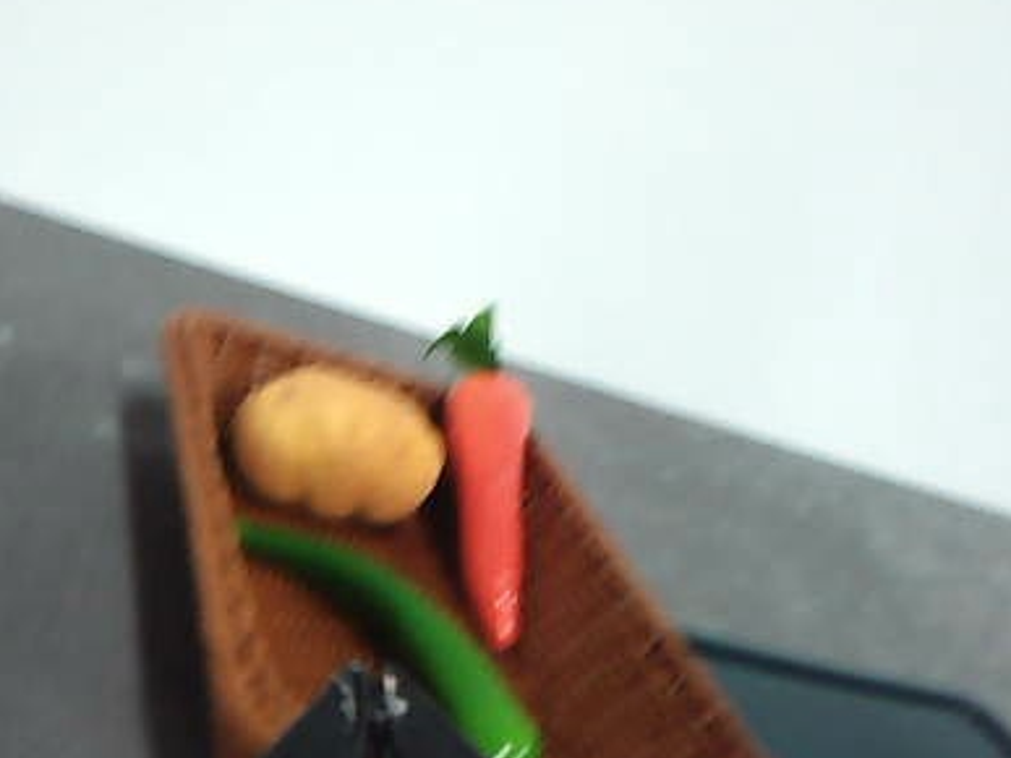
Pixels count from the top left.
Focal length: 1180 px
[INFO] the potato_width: 6.1 centimetres
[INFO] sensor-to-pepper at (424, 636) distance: 42.3 centimetres
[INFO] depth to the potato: 48.7 centimetres
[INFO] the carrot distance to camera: 54.4 centimetres
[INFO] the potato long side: 8.8 centimetres
